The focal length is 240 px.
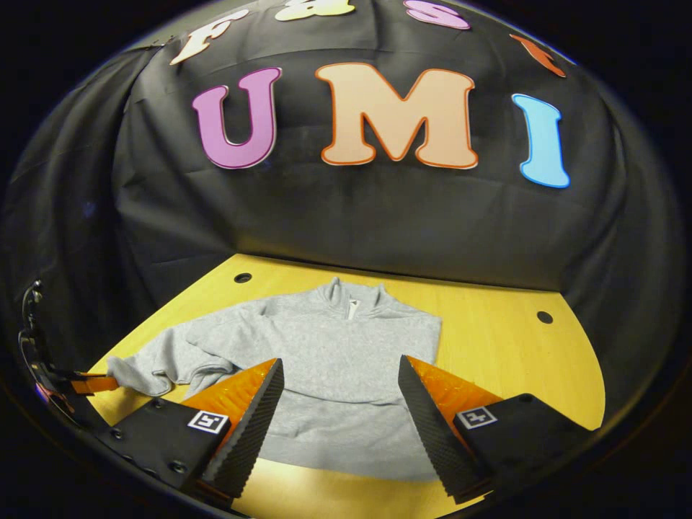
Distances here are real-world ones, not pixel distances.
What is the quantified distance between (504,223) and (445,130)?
28.4 centimetres

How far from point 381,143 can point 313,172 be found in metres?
0.18

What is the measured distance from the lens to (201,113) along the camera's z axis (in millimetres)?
426

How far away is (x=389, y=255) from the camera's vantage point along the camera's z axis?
0.58 m

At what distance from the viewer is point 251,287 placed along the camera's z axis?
56.9 cm

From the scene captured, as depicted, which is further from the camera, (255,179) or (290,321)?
(255,179)

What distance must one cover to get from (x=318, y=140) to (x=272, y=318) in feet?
1.51

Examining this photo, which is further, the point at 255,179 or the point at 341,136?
the point at 255,179

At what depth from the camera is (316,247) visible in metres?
0.63

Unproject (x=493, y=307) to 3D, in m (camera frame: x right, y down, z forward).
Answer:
(0.359, 0.129, 0.468)

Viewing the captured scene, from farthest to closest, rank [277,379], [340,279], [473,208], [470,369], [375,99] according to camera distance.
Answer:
[340,279] → [473,208] → [375,99] → [470,369] → [277,379]

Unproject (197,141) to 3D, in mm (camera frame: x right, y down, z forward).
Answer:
(-433, -400, 491)

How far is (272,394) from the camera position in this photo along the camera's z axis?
4.06 inches

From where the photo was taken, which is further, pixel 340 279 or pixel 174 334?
pixel 340 279

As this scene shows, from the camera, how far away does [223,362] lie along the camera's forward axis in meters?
0.32

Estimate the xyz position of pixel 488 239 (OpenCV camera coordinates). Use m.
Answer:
(0.352, -0.058, 0.492)

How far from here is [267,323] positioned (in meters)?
0.41

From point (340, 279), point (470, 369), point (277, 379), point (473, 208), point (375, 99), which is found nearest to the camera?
point (277, 379)

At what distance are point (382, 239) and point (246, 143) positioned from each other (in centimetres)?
44.9

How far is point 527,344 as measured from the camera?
34.2 centimetres

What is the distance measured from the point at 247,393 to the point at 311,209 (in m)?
0.53

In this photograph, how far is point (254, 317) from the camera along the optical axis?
42.8cm

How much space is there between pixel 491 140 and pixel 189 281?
3.500 ft
